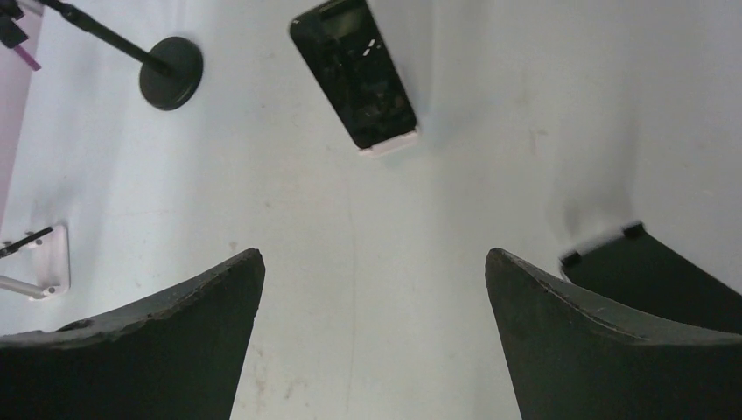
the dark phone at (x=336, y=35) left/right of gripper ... Left.
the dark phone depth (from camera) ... 316 millimeters.
